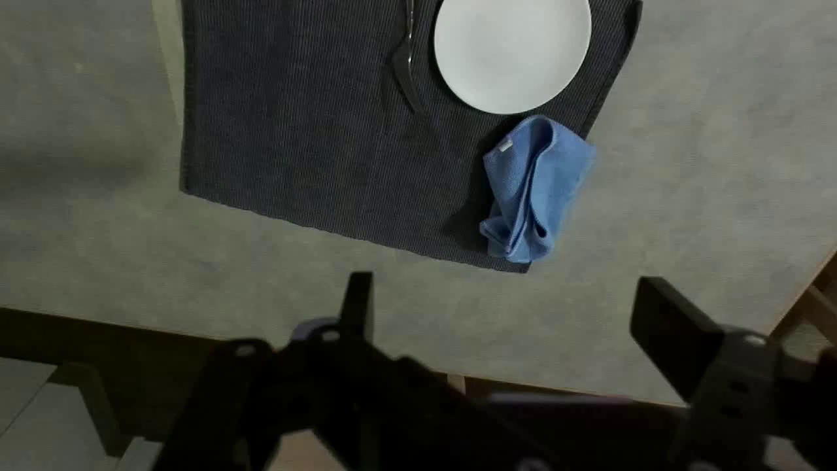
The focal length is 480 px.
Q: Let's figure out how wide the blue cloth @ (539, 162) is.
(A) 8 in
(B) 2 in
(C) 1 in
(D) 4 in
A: (D) 4 in
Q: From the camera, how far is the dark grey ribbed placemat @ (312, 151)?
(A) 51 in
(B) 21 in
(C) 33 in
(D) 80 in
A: (B) 21 in
